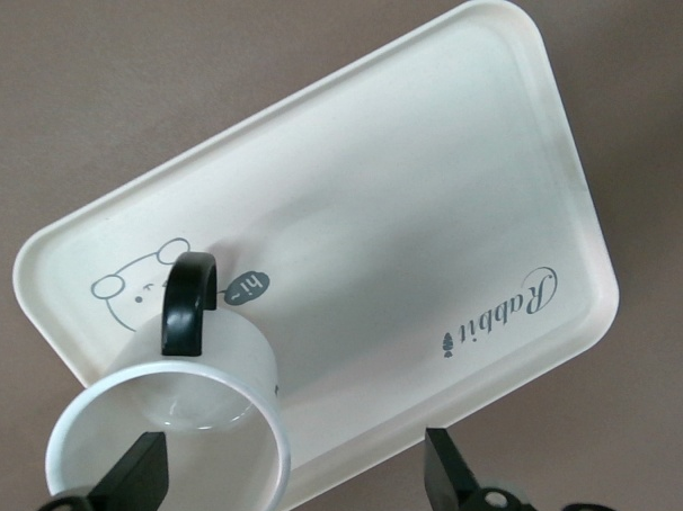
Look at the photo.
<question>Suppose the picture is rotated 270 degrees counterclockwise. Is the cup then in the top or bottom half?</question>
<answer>Top.</answer>
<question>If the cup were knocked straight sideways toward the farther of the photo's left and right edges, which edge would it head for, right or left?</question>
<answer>Right.</answer>
